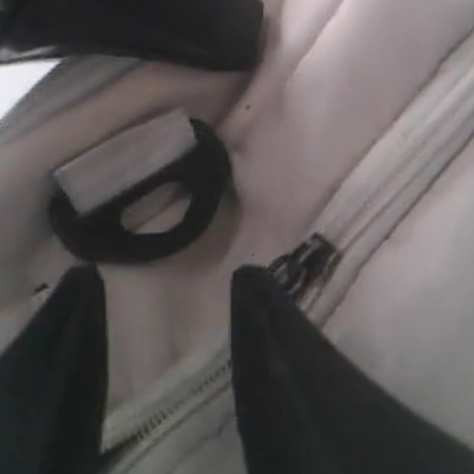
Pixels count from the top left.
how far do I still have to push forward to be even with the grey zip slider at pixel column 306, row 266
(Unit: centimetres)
4.5 cm
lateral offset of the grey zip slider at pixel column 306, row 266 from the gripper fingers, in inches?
1.4 in right
